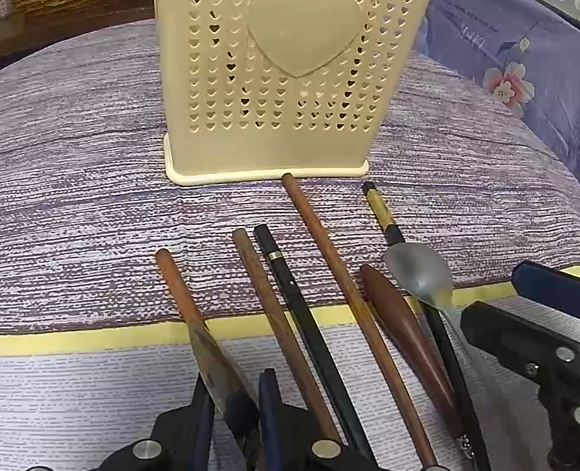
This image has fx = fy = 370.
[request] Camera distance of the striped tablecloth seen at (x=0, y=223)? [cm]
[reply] Its depth is about 16.7 cm.
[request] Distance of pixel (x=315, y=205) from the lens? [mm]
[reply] 215 mm.
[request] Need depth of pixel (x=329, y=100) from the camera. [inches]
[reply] Estimated at 7.6 in.
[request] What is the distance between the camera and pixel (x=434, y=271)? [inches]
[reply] Estimated at 6.9 in.
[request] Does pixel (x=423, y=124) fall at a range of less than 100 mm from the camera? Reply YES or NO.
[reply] NO
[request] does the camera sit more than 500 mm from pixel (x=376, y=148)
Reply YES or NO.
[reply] NO
